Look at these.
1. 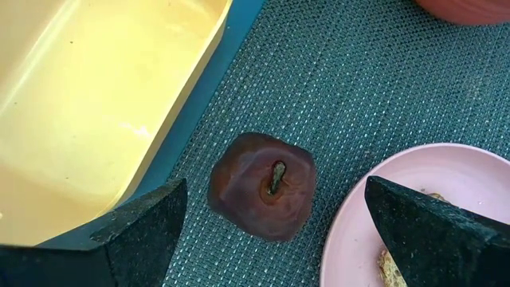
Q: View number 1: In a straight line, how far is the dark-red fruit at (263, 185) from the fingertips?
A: Estimated at 0.024 m.
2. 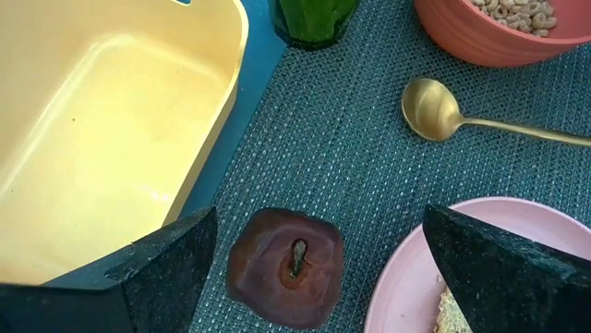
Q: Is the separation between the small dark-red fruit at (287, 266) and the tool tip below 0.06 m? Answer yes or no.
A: Yes
